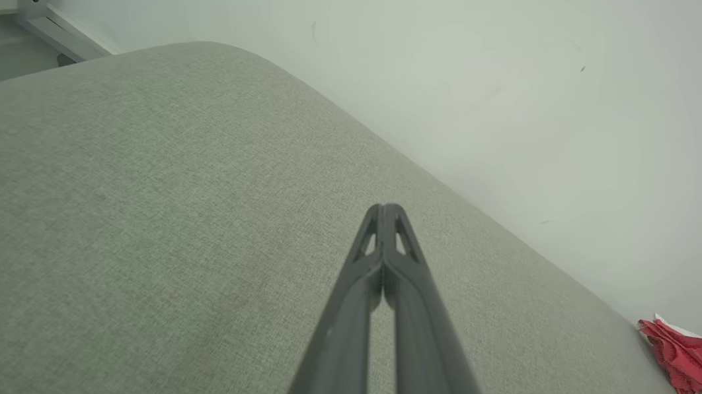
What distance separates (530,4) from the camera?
43.1 centimetres

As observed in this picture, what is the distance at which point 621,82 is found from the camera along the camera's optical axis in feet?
1.48

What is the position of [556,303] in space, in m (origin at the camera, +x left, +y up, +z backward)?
(-0.252, -0.131, -0.379)

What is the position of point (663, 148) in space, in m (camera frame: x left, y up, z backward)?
(-0.525, 0.081, -0.482)

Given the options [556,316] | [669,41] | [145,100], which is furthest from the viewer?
[669,41]

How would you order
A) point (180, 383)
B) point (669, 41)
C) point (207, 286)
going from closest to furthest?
point (180, 383) → point (207, 286) → point (669, 41)

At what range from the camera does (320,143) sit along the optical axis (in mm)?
337

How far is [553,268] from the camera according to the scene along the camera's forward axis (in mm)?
466

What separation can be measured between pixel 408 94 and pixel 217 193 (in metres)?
0.41

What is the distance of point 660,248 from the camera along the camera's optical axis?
58.0 centimetres

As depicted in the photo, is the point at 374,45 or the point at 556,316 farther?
the point at 374,45

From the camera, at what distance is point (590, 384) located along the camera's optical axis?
302 millimetres

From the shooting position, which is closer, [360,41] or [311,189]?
[311,189]

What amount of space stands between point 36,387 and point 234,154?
0.576 feet

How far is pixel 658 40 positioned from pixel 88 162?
67.4 centimetres

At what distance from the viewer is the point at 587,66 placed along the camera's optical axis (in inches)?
17.77

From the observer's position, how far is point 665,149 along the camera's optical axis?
1.582 ft

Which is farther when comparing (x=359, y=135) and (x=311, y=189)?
(x=359, y=135)

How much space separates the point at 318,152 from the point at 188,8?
463 millimetres

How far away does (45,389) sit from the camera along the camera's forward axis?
0.452ft

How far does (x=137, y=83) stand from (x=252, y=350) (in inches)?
9.54

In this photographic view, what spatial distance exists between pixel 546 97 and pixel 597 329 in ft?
1.15

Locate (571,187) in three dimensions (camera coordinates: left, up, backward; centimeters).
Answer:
(-40.7, 1.7, -56.0)
